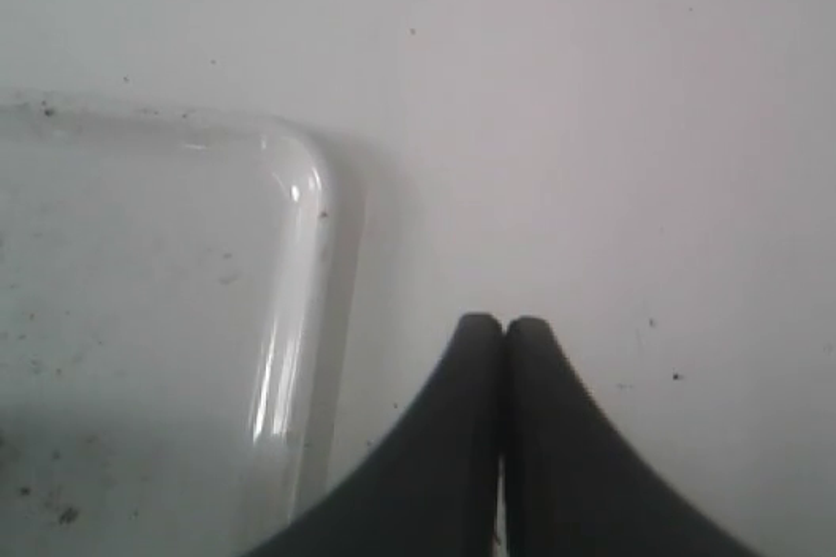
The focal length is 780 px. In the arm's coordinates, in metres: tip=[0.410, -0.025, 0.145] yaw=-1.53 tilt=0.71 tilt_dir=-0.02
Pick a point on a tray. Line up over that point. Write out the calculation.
Tray: at (167, 230)
Going straight down, the gripper lands at: (470, 421)
Offset right in the picture: about -0.103 m
Offset up in the picture: about 0.059 m
Picture right, in the arm's axes = (cos(yaw), sin(yaw)) = (cos(-1.53), sin(-1.53)) = (0.041, -0.999)
Picture up, in the arm's axes = (-sin(yaw), cos(yaw)) = (0.999, 0.041)
Move = offset right * picture right + offset up * picture up = -0.103 * (0.041, -0.999) + 0.059 * (0.999, 0.041) = (0.055, 0.105) m
Target = tip + move = (0.410, -0.025) + (0.055, 0.105) = (0.465, 0.080) m
Distance to move = sqrt(0.055^2 + 0.105^2) = 0.119 m
Lined up already (within 0.02 m)? 0.119 >= 0.02, so no
